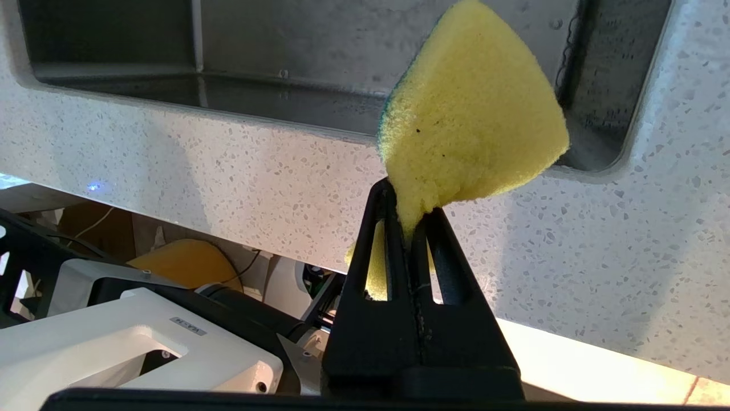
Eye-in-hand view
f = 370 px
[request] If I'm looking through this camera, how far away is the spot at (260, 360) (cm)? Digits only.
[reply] 35.0
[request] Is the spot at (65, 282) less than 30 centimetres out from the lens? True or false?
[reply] False
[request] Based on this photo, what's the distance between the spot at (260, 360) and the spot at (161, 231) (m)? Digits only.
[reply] 1.526
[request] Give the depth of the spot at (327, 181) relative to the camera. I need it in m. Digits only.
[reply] 0.255
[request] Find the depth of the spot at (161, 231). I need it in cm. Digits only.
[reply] 164.4
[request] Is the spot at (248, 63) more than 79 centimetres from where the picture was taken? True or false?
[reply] False
